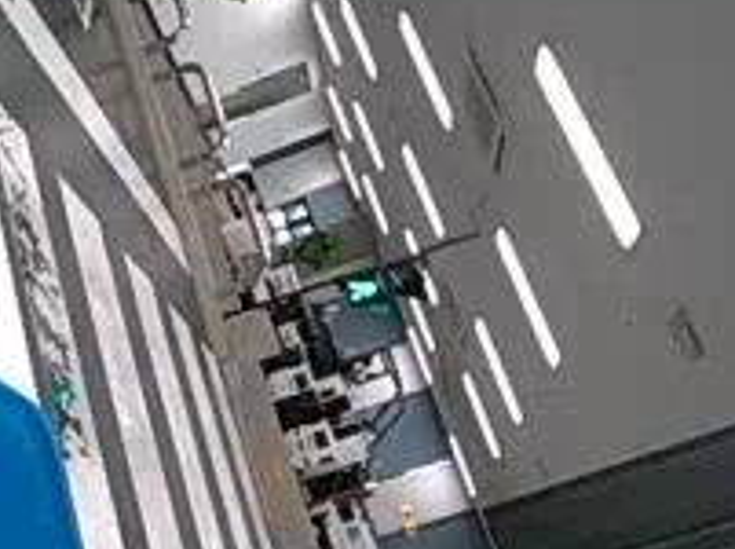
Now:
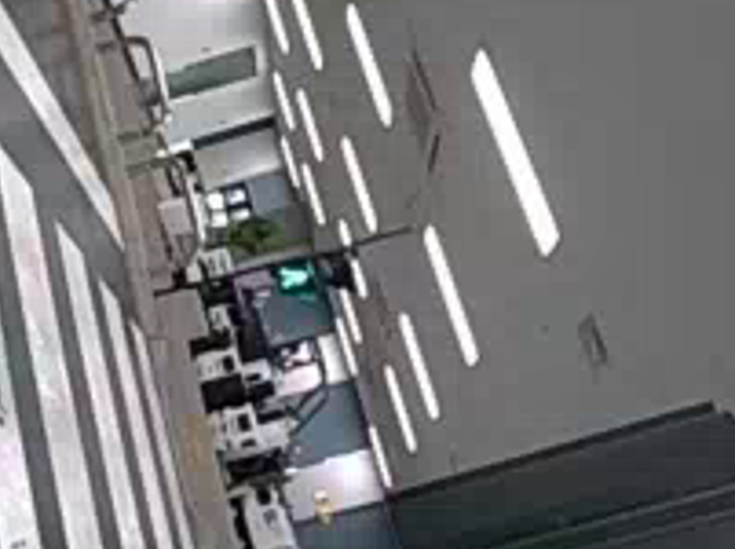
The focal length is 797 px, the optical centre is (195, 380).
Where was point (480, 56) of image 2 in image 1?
[543, 51]
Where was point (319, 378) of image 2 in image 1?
[395, 390]
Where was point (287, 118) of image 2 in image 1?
[343, 131]
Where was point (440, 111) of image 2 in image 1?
[503, 109]
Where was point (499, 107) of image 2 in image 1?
[566, 101]
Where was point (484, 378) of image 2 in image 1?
[568, 380]
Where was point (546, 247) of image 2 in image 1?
[627, 239]
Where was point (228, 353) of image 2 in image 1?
[300, 370]
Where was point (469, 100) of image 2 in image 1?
[534, 96]
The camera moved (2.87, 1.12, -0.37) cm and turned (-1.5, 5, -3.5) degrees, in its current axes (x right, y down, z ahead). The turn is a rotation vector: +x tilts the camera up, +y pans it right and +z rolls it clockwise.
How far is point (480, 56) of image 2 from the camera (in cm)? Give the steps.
In image 1: (543, 51)
Lens distortion: small
Corrected for the turn = (543, 51) rotated by (1.5, -5, 3.5) degrees = (486, 58)
Shift in x = 486 - 480 = 6 px, too small to triangulate
Depth by eye: about 469.1 cm
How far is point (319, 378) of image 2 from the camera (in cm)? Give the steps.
In image 1: (395, 390)
Lens distortion: small
Corrected for the turn = (395, 390) rotated by (1.5, -5, 3.5) degrees = (322, 379)
Shift in x = 322 - 319 = 3 px, too small to triangulate
Depth by eye: about 937.9 cm
